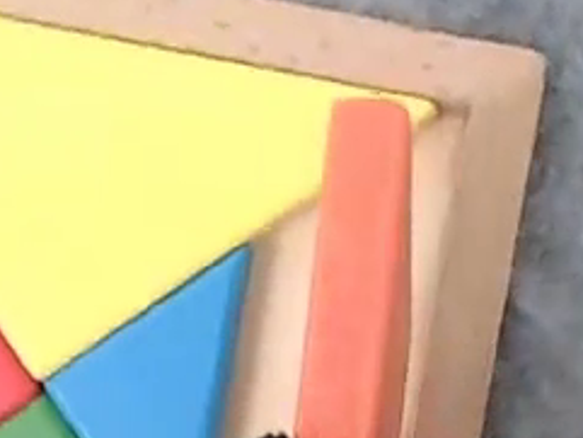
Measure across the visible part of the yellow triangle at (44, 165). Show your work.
Physical size ≈ 4.4 cm
Endpoints: (10, 339), (70, 33)
Size in pixels = √((70 − 10)² + (339 − 33)²) = 312 px
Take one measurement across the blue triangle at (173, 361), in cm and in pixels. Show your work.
Physical size ≈ 1.9 cm
Endpoints: (143, 316), (219, 428)
Size in pixels = √((219 − 143)² + (428 − 316)²) = 135 px
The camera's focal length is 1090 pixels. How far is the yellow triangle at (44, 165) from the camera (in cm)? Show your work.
Distance from the camera = focal length × physical size ÷ size in pixels = 1090 × 4.4 ÷ 312 = 15.4 cm
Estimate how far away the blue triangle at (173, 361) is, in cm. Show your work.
Distance from the camera = focal length × physical size ÷ size in pixels = 1090 × 1.9 ÷ 135 = 15.3 cm
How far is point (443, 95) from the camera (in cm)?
15.7
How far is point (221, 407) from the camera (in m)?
0.155
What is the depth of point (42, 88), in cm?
15.4
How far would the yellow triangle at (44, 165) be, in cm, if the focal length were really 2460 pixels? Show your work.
Distance from the camera = focal length × physical size ÷ size in pixels = 2460 × 4.4 ÷ 312 = 34.7 cm
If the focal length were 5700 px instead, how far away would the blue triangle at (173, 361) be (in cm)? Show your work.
Distance from the camera = focal length × physical size ÷ size in pixels = 5700 × 1.9 ÷ 135 = 80.2 cm
